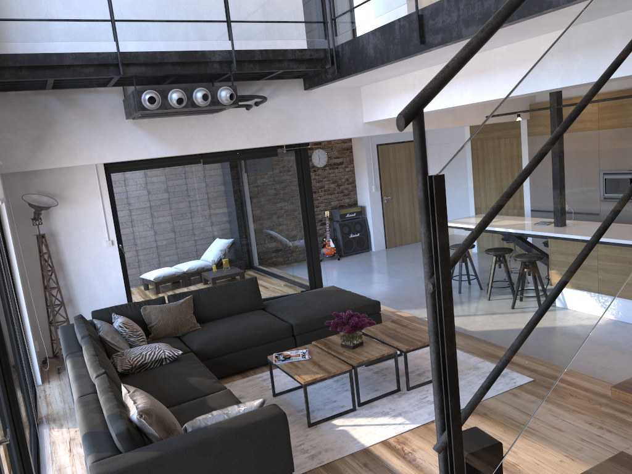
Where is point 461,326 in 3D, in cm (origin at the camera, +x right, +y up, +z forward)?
(31, -17, 116)

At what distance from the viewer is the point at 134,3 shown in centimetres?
494

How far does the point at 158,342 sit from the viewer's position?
4982 millimetres

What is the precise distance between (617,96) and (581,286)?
467 mm

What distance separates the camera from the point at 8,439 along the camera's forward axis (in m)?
2.02

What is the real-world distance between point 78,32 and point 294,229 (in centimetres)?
359

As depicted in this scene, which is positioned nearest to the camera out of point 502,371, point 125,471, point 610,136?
point 502,371

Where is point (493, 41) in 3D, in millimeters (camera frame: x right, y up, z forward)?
(1484, 1704, 4577)

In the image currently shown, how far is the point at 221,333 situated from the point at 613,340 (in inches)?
149

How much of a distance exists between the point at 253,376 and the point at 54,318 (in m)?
2.28

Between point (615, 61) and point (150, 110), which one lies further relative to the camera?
point (150, 110)

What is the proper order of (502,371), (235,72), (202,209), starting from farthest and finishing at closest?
(202,209)
(235,72)
(502,371)

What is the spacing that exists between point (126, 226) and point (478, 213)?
21.2 feet

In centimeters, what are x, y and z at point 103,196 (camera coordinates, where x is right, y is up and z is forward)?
(-234, 54, 605)

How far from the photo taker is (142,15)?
4981 millimetres

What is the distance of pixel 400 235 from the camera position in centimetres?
1136

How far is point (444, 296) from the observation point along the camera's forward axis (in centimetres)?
112

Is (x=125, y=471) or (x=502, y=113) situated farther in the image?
(x=125, y=471)

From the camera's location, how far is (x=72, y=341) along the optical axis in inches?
181

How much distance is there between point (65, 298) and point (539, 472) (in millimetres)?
4969

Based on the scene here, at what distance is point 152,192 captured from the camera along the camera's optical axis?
700 centimetres

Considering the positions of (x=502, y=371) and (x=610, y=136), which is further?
(x=610, y=136)

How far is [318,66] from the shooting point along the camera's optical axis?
5.92m
